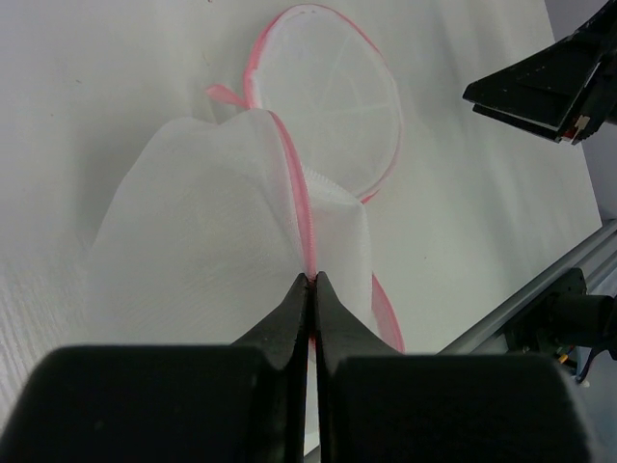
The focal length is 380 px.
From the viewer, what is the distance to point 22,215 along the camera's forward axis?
0.672 feet

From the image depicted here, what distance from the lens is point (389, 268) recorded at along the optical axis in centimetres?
34.8

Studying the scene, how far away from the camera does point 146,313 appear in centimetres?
23.0

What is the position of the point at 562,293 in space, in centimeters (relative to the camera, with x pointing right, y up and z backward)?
(32.0, -7.8, -48.1)

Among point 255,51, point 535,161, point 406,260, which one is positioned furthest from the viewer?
point 535,161

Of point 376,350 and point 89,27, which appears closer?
point 376,350

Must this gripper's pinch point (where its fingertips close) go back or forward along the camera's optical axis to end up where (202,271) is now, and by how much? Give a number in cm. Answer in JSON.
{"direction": "forward", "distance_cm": 9.2}

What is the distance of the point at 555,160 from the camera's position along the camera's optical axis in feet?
1.796

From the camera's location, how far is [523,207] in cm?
48.5

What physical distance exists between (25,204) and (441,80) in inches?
15.73

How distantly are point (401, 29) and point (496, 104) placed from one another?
152 millimetres

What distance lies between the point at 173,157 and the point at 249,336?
7.46 inches

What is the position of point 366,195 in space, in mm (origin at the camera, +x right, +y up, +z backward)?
(48, 34, -341)

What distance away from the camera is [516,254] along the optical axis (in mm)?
464

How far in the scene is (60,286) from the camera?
0.211 metres

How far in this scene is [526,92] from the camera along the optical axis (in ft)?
0.944

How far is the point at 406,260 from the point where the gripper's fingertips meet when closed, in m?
0.229

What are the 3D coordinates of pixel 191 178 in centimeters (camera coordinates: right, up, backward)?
(-7.8, 3.5, -24.1)

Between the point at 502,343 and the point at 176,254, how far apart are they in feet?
1.231

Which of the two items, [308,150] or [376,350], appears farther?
[308,150]

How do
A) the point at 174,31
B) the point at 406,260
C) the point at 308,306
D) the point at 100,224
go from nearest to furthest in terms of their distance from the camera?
the point at 308,306
the point at 100,224
the point at 174,31
the point at 406,260

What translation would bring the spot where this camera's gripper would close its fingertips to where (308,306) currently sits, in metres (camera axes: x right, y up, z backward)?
(0.000, -0.003, 0.036)

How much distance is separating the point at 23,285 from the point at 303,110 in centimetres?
22.6

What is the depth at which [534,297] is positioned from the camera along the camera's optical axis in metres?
0.468

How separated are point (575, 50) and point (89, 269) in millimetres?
355

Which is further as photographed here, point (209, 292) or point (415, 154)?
point (415, 154)

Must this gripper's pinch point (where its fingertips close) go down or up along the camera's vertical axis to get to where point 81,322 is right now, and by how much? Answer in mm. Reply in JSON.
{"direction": "down", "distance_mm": 33}
